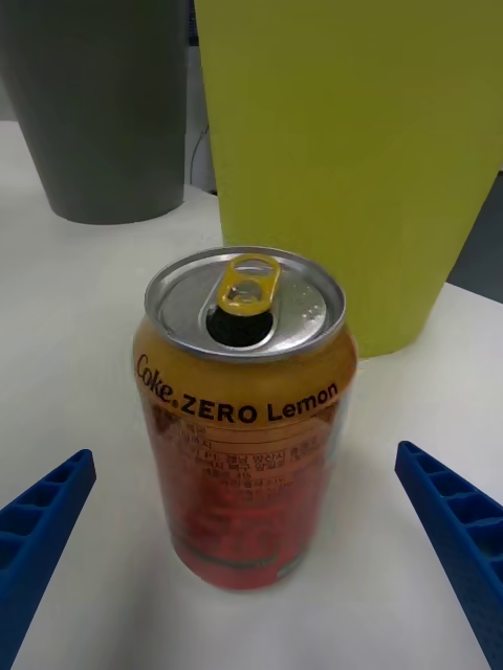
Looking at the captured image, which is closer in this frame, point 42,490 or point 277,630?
point 42,490

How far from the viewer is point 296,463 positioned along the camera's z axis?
0.115 metres

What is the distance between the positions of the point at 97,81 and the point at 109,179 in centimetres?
9.0

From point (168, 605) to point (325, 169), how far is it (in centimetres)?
20.6

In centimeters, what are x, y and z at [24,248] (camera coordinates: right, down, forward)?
(-22.3, -9.0, 40.9)

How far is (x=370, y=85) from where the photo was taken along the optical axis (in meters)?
0.173

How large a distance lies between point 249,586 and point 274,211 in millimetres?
183

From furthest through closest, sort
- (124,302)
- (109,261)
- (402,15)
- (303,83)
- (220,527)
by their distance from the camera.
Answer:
(109,261), (124,302), (303,83), (402,15), (220,527)

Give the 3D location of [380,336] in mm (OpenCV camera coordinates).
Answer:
(89, -1, 274)

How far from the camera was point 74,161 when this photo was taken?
41.1 centimetres

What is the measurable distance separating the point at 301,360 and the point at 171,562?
0.413 ft

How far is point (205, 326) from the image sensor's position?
108 millimetres

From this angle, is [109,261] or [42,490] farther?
[109,261]

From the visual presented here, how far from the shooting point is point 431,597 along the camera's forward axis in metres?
0.167

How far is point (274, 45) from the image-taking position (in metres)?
0.177

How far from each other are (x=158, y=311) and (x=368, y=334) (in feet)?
0.613

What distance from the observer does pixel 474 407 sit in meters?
0.248

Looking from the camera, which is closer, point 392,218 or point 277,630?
point 277,630

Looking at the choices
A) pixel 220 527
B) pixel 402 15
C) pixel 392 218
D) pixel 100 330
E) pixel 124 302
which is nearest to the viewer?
pixel 220 527

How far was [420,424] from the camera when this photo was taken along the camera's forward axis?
23.8 centimetres

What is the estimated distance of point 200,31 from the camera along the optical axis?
21.2 centimetres

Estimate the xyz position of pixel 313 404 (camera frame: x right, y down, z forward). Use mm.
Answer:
(17, 17, 104)

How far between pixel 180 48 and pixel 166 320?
15.43 inches
